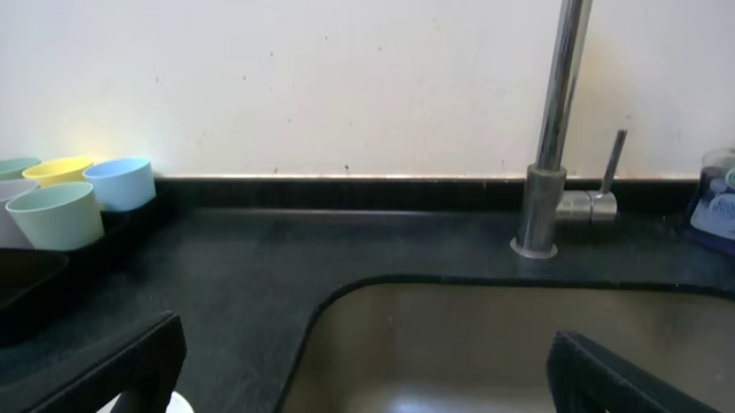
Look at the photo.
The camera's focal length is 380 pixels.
If I wanted my jaws lined up with the faucet at (555, 137), how far would I slide sideways? -> 17.7 cm to the right
Along the gripper's pointing direction, how far is the fingertip plane from the faucet at (555, 137)? -> 28.5 cm
